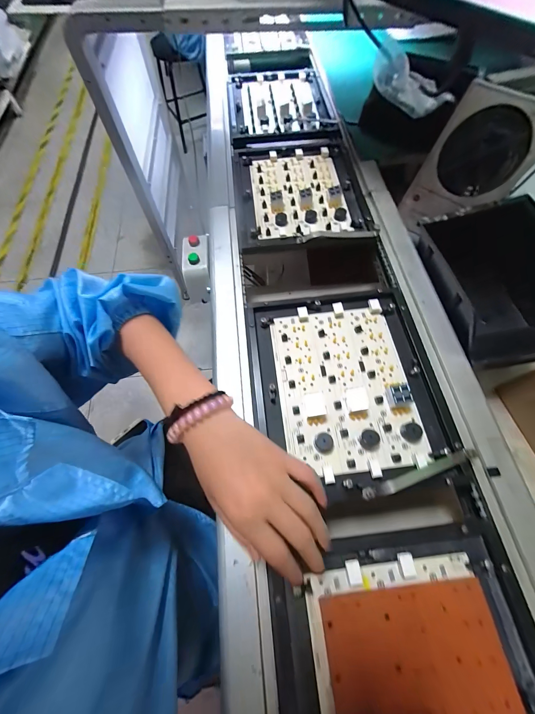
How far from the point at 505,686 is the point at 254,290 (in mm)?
559

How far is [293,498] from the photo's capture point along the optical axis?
0.220 metres

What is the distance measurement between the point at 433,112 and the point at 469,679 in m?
0.770

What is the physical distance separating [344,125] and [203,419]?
0.693 meters

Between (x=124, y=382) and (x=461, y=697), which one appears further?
(x=124, y=382)

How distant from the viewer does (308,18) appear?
54.4 centimetres

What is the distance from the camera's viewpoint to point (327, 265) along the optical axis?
51.5 cm

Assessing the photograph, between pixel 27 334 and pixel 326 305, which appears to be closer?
pixel 27 334

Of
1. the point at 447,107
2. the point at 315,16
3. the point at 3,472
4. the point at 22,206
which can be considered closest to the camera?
the point at 3,472

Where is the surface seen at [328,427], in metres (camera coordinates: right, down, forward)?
(0.074, 0.087, 0.326)

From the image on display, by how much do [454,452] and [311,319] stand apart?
0.774ft

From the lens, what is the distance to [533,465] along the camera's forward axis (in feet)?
1.325

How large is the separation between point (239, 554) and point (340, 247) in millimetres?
466

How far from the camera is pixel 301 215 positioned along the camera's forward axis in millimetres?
479

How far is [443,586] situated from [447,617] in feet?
0.073

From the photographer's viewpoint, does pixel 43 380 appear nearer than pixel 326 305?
Yes

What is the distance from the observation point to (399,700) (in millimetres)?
217

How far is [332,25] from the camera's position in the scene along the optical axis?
1.839 feet

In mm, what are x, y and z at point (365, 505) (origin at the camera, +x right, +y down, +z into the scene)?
(103, 154, 278)

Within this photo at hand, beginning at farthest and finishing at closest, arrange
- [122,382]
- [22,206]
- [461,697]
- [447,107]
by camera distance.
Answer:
[22,206] → [122,382] → [447,107] → [461,697]

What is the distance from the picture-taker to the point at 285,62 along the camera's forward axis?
0.787 metres

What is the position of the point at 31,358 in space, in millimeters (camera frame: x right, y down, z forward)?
(-210, 1, 238)

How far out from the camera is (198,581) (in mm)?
383
